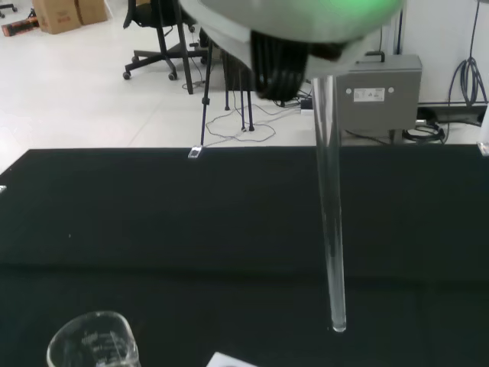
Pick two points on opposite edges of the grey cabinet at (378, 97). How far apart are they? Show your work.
Physical size ≈ 31.9 cm
Edges: (378, 60), (378, 129)
Apparent size = 129 - 60 = 69 px
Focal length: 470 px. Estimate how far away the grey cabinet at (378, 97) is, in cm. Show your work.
Distance from the camera = focal length * physical size / apparent size = 470 * 31.9 / 69 = 217.3 cm
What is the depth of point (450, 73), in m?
2.392
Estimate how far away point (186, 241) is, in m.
0.644
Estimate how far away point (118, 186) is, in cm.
78.5
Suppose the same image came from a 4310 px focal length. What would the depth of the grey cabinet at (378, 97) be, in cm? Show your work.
Distance from the camera = focal length * physical size / apparent size = 4310 * 31.9 / 69 = 1992.6 cm
